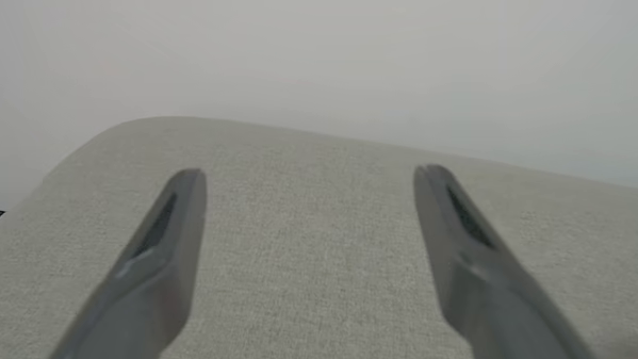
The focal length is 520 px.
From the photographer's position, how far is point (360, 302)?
13.24 inches

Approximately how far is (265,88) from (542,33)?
33.7cm

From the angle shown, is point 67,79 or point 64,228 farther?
point 67,79

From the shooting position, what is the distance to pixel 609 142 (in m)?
0.654

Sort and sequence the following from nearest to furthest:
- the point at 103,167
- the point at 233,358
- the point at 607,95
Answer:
the point at 233,358
the point at 103,167
the point at 607,95

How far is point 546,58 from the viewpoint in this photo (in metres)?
0.605

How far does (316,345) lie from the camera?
30.7cm

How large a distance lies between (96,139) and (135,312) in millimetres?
464

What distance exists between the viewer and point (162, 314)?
0.278 ft

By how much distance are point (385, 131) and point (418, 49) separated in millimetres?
115

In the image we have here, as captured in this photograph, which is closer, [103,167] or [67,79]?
[103,167]

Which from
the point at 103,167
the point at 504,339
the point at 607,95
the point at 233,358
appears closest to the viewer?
the point at 504,339

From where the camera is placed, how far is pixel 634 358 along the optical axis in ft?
1.041

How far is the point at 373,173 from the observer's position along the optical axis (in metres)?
0.473

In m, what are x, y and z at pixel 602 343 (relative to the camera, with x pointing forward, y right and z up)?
(0.324, 0.167, -0.097)

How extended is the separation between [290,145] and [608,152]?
16.63 inches

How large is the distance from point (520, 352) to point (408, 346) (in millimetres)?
254

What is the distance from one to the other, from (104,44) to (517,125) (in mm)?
534

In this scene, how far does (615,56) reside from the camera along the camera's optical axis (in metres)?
0.598

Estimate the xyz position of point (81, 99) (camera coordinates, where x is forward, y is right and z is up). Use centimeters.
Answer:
(71.2, -32.9, 10.9)

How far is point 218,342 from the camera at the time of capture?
0.305 metres

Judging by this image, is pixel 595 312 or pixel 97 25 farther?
pixel 97 25

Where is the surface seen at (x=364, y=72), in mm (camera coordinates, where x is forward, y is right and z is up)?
(632, 56, 129)
